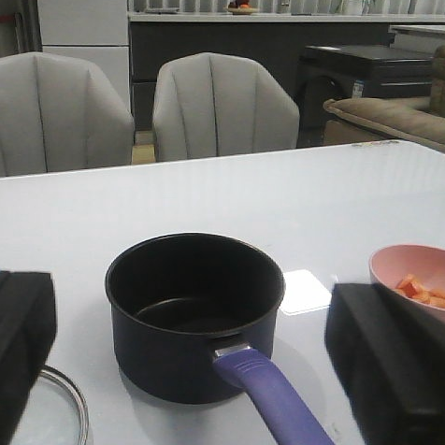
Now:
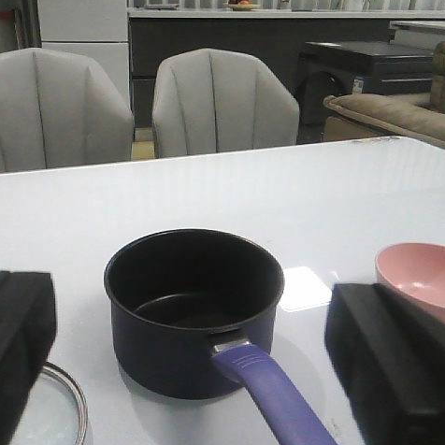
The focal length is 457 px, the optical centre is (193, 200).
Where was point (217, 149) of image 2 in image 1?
[217, 152]
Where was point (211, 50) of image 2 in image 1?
[211, 55]
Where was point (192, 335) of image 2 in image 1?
[192, 339]
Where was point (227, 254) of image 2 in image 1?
[228, 258]
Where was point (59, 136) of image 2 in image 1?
[59, 139]
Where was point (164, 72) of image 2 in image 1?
[164, 76]
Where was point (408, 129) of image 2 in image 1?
[407, 133]
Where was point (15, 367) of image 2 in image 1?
on the gripper
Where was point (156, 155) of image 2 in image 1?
[157, 158]
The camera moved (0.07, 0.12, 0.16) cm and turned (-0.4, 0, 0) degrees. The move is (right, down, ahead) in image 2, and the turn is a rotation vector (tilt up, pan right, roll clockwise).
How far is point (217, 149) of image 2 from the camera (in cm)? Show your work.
In image 1: (217, 152)
Lens distortion: small
Without the rotation = (217, 152) rotated by (0.4, 0, 0) degrees = (217, 149)
Parallax in x = 217 - 217 = 0 px, too small to triangulate
Estimated depth: about 150.1 cm
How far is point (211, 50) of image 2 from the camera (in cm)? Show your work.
In image 1: (211, 55)
Lens distortion: small
Without the rotation = (211, 55) rotated by (0.4, 0, 0) degrees = (211, 51)
Parallax in y = 51 - 50 = 1 px, too small to triangulate
Estimated depth: about 148.3 cm
